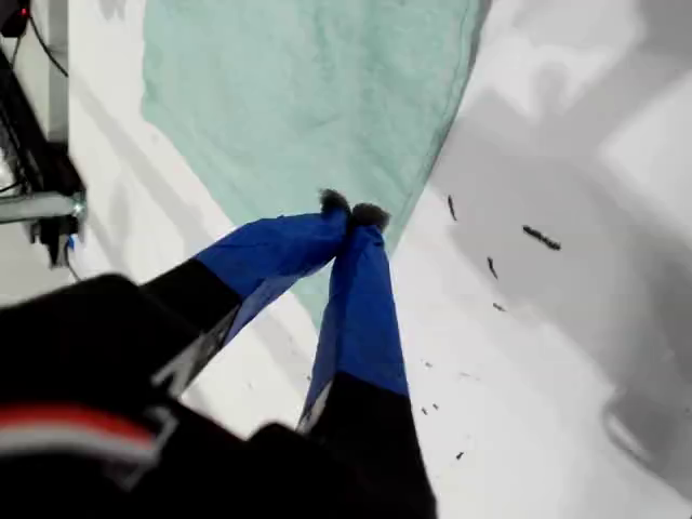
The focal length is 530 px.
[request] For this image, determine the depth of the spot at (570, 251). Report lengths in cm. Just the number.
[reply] 18
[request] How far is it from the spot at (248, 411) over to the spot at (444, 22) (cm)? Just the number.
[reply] 30
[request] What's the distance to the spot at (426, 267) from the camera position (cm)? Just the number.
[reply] 22
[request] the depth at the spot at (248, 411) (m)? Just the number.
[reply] 0.39
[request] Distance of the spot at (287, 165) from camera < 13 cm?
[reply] Nope
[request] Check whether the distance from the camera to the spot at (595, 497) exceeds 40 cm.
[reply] Nope
